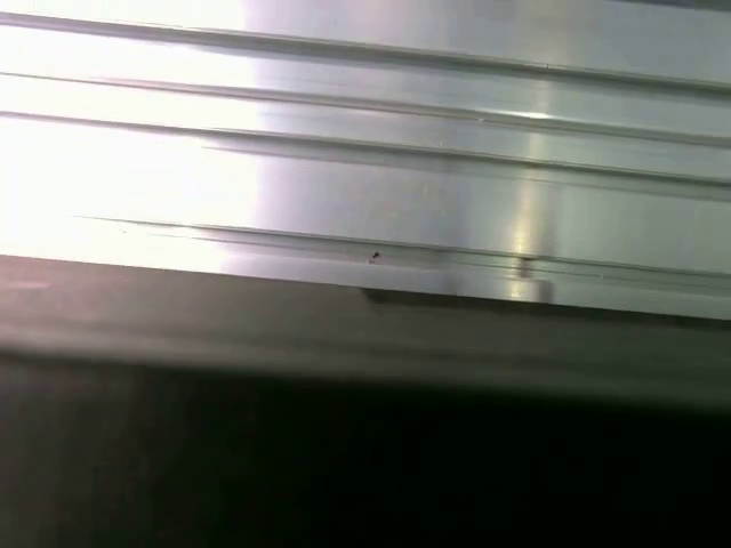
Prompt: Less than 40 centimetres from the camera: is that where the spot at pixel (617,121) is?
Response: yes

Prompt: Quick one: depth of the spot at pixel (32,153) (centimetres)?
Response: ~18.4 centimetres

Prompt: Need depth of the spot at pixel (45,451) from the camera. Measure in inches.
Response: ~6.5 inches

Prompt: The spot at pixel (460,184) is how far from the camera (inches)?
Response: ~7.4 inches

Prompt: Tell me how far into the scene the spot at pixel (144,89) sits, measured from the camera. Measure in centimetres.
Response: ~18.2 centimetres

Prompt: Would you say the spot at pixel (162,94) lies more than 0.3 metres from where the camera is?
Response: no

